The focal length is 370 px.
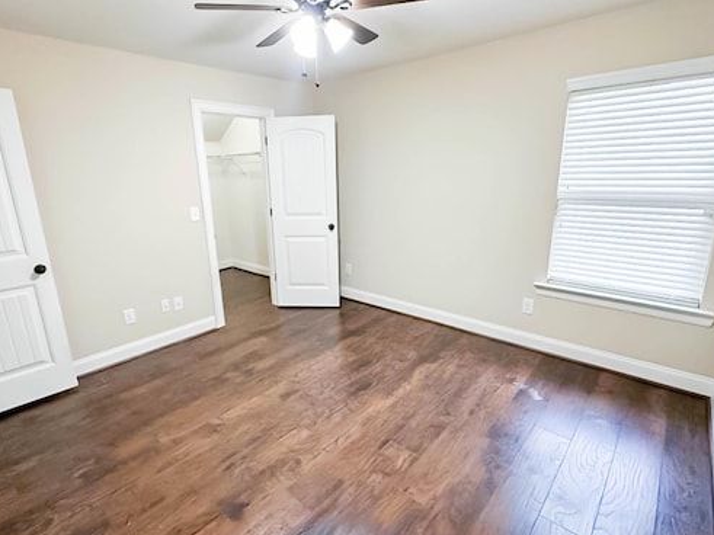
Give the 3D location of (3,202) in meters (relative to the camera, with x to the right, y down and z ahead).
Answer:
(-2.22, -0.40, 2.22)

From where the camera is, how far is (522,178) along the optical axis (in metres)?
3.00

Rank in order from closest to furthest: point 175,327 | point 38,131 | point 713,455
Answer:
point 713,455 < point 38,131 < point 175,327

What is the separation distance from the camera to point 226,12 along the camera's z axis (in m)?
2.19

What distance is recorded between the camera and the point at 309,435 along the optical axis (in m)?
2.18

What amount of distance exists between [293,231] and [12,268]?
7.74ft

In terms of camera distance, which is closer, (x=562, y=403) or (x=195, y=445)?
(x=195, y=445)

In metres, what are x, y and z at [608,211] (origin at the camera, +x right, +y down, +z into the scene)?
(1.73, -0.39, 2.70)

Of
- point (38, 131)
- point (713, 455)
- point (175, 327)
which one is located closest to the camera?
point (713, 455)

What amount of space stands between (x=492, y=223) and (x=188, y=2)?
2.64 meters

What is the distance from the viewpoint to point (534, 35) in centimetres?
275

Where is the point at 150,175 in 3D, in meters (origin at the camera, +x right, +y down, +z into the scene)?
(-1.74, -0.77, 3.03)

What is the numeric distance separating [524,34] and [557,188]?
114cm

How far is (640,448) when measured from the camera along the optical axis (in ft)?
6.93

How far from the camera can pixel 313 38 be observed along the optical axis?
191 cm

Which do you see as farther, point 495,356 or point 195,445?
point 495,356

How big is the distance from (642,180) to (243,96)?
10.9 ft

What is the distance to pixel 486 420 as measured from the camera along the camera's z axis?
7.64 ft

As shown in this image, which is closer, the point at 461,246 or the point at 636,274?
the point at 636,274

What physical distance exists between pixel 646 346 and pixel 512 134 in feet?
5.86

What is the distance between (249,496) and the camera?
176cm

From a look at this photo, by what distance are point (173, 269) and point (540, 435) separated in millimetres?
3077

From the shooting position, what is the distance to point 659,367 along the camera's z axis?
2.68 meters
